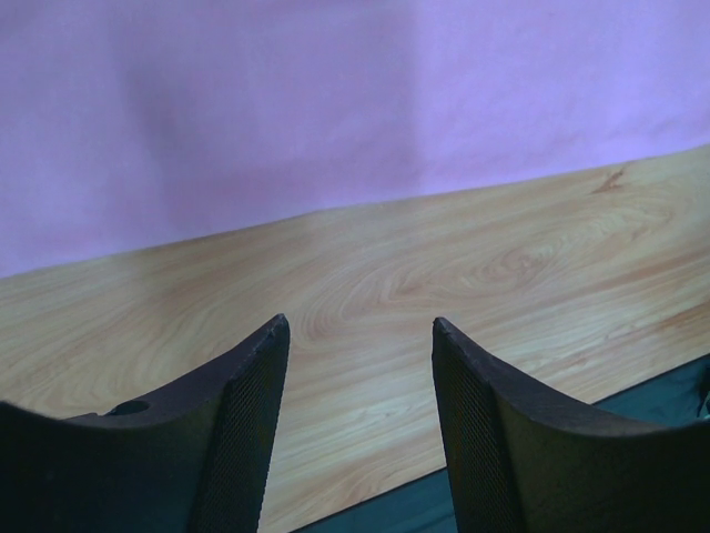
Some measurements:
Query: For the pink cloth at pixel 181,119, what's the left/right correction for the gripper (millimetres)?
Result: left by 67 mm
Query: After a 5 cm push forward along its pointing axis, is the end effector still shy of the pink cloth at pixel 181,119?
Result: yes
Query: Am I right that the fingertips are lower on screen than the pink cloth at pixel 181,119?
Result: yes
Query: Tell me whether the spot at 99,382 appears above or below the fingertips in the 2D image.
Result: below
